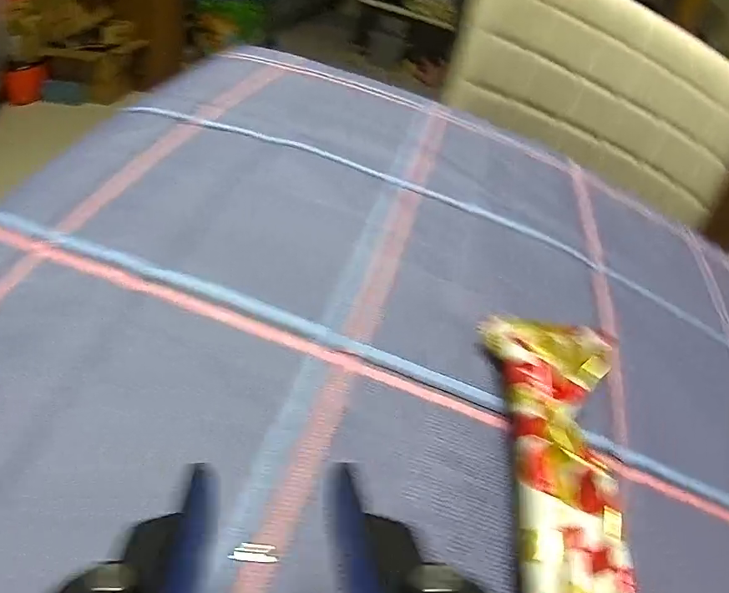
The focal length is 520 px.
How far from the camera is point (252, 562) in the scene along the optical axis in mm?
149

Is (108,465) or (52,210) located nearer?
(108,465)

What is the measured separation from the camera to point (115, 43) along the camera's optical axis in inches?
71.21

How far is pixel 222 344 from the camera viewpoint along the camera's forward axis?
0.211 meters

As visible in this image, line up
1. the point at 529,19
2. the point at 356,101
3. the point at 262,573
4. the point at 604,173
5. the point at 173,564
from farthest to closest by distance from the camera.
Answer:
the point at 604,173, the point at 529,19, the point at 356,101, the point at 262,573, the point at 173,564

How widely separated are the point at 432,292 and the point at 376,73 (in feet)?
9.434

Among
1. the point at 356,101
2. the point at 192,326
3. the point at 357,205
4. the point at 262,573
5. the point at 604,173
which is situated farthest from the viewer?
the point at 604,173

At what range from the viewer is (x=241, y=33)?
229.3 centimetres

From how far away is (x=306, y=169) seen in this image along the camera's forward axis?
330 millimetres

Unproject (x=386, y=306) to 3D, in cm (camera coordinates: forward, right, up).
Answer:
(25.4, 1.1, -0.5)

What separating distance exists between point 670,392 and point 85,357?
323 millimetres

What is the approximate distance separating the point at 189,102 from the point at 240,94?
0.047m

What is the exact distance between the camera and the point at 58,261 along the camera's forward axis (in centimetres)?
21.9

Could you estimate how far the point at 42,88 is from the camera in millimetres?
1827

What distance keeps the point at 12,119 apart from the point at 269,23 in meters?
1.462

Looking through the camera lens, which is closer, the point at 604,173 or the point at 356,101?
the point at 356,101

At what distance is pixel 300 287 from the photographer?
0.814 ft

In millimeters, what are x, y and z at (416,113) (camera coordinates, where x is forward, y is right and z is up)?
(461, 53, 171)

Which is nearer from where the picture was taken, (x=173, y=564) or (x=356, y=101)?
(x=173, y=564)

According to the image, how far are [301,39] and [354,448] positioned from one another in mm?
3377

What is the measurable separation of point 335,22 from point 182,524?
4.186m

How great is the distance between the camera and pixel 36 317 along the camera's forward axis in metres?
0.192

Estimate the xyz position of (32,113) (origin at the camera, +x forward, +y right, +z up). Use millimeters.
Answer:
(1771, -1361, 841)
